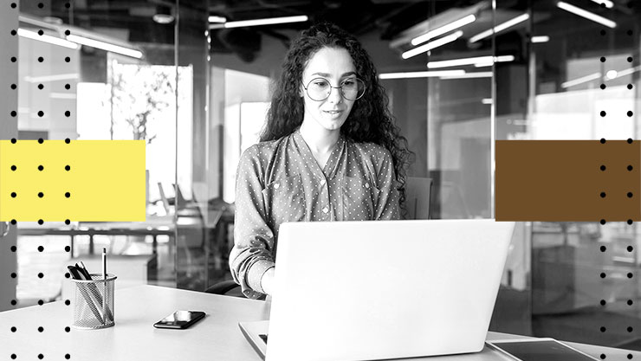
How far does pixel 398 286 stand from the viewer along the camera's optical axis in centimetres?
98

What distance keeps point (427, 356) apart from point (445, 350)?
0.12ft

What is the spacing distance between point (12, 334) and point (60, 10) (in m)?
3.31

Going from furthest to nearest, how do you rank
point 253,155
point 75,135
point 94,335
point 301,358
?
point 75,135 → point 253,155 → point 94,335 → point 301,358

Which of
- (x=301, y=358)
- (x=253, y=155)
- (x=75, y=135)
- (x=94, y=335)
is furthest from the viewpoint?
(x=75, y=135)

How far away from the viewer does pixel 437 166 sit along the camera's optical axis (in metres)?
4.57

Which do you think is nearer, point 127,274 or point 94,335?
point 94,335

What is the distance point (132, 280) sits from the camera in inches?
176

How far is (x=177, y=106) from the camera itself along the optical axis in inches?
174

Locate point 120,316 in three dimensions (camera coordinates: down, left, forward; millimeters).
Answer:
(339, 497, 1541)

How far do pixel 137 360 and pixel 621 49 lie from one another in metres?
4.23

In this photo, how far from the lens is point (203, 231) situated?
4.58 m

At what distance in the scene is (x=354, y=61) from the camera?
6.86 ft

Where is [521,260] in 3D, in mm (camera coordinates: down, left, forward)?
(589, -1483, 4574)

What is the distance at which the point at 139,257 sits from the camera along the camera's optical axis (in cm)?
447

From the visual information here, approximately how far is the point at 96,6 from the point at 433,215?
2821 mm

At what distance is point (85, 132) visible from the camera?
4.20 m

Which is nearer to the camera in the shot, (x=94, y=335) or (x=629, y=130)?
(x=94, y=335)

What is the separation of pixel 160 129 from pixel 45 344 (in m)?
3.25

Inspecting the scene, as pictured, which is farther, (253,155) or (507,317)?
(507,317)

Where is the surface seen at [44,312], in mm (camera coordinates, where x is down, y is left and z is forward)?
(341, 711, 1594)

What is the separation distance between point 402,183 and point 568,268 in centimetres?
274

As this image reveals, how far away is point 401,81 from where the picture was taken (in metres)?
4.56
